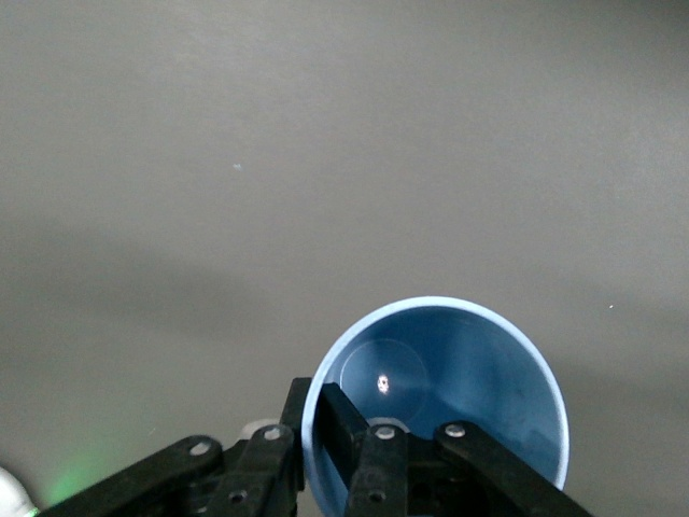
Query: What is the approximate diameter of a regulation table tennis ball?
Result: 40 millimetres
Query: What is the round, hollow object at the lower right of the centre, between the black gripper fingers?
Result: A blue cup
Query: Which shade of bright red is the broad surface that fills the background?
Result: The background surface is not red; it is a plain grey.
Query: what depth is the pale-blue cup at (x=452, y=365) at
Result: 19.0 centimetres
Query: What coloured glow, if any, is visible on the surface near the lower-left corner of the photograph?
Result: A faint green glow is visible on the surface near the lower-left corner.
